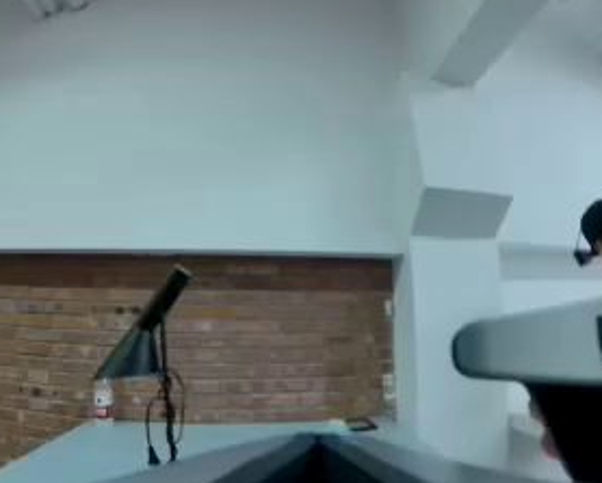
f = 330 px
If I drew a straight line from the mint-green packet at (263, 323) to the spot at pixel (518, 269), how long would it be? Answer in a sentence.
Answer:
I can't spot any mint-green packet.
